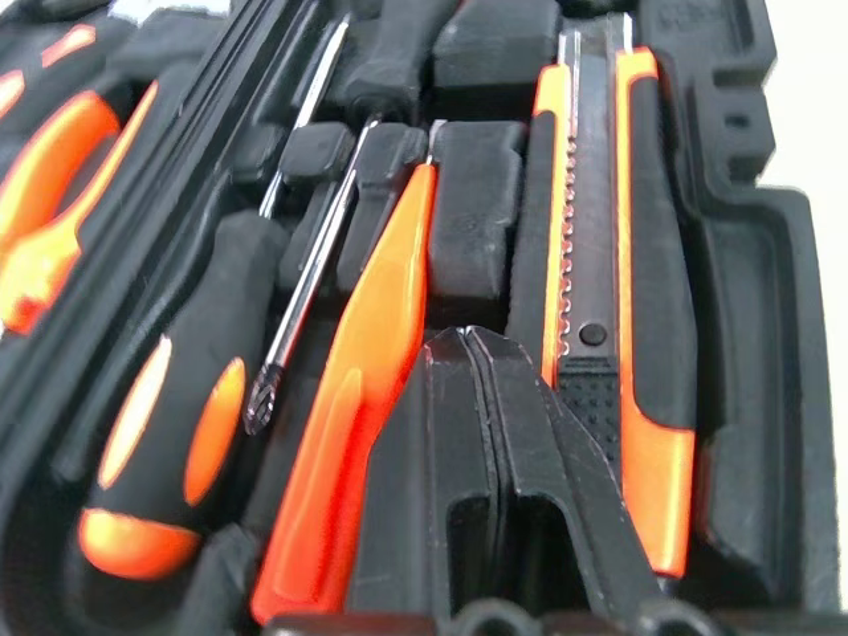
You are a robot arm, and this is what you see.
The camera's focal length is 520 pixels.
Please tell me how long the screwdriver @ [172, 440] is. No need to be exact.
8 cm
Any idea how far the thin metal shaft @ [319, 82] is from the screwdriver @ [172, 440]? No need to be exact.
10 cm
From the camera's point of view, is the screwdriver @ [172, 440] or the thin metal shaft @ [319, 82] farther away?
The thin metal shaft
